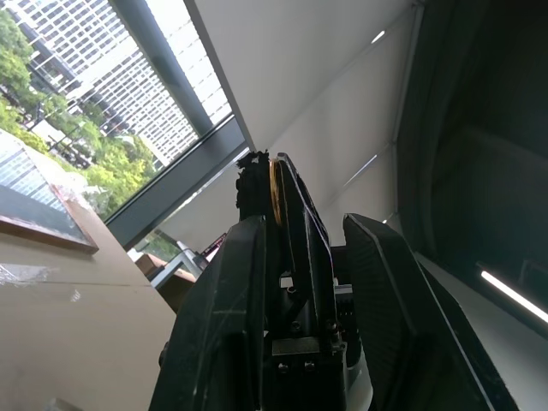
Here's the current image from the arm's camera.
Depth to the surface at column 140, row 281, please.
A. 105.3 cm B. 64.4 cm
B

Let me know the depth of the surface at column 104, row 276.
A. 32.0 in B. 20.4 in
B

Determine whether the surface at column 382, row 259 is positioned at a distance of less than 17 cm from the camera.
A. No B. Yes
B

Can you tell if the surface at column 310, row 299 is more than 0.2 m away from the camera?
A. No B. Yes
A

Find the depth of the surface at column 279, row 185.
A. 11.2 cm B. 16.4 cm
A

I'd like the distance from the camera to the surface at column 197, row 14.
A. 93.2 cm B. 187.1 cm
A

